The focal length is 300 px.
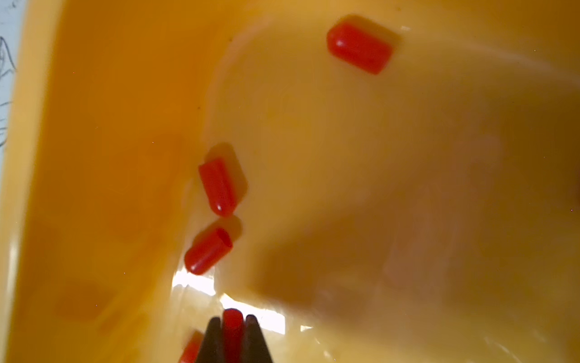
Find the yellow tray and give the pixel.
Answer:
(30, 139)

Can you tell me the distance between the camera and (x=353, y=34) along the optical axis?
0.315 feet

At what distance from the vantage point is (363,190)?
0.11m

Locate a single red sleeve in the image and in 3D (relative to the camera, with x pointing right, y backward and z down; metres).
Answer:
(233, 349), at (-0.016, -0.082, 0.041)

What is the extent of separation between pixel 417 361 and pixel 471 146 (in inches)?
2.88

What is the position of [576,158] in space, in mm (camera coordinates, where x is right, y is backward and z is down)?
(84, -111, -7)

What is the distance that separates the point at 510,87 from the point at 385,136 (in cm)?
3.7

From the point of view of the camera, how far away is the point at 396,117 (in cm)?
10.6

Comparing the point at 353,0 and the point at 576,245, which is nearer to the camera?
the point at 353,0

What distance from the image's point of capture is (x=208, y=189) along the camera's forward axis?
0.10 meters

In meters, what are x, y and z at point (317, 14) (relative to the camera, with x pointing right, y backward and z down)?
(0.008, -0.097, -0.049)

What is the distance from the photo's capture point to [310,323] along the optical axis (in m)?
0.12

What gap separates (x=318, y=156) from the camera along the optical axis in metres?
0.11

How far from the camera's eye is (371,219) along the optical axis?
0.11 m

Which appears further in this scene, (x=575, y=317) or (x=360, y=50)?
(x=575, y=317)

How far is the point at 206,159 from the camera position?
10.5cm

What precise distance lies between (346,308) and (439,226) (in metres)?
0.04
